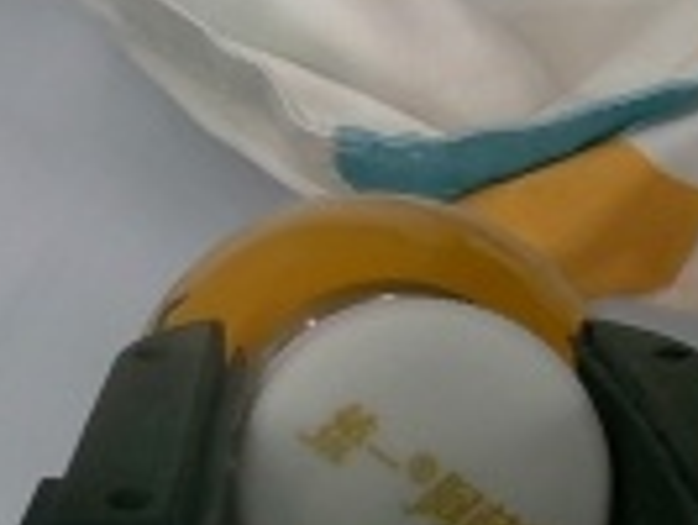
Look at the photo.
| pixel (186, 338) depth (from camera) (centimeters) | 10.7 |
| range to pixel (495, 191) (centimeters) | 24.8 |
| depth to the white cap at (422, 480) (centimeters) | 9.0 |
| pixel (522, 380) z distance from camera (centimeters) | 9.2 |
